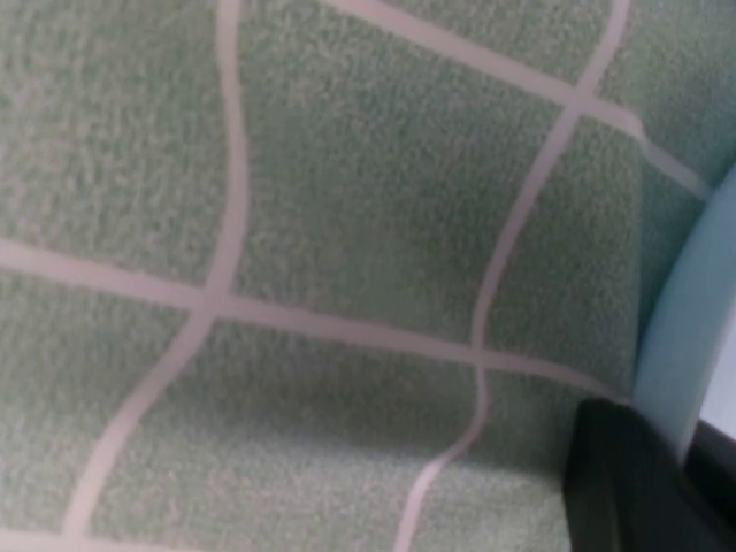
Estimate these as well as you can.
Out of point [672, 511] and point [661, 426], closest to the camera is point [672, 511].
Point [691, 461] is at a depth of 10 centimeters.
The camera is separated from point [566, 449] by 11 centimeters.
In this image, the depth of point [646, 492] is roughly 8 centimeters.
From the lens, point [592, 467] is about 10 centimeters away.
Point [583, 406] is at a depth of 11 centimeters.
